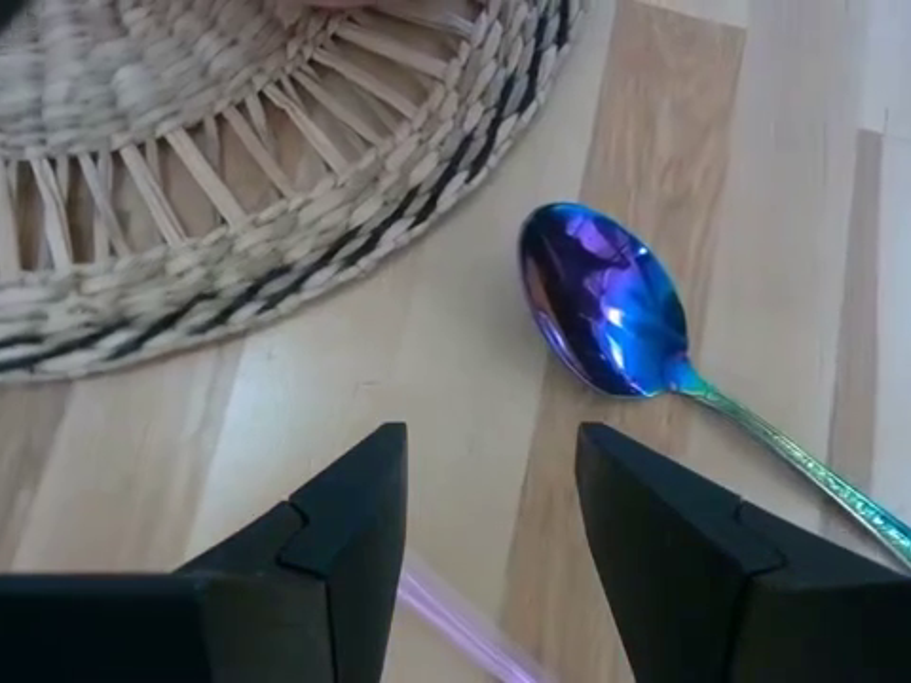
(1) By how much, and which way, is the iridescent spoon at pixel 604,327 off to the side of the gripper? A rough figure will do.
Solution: right: 33 mm
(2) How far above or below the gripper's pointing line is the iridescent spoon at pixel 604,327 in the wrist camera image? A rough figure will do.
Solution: up: 4 mm
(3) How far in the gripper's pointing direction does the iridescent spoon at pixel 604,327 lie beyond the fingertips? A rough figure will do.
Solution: 60 mm
